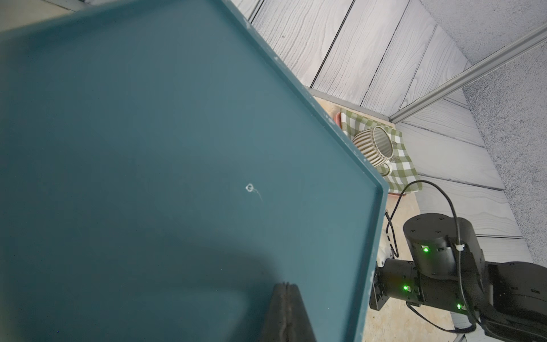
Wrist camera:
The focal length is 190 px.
Distance of the point at (48, 114) from the lens?

0.064 metres

Estimate the camera's range to the point at (195, 228).

0.078 metres

Looking at this photo, is the point at (106, 144) or the point at (235, 137) farther from where the picture was taken?

the point at (235, 137)

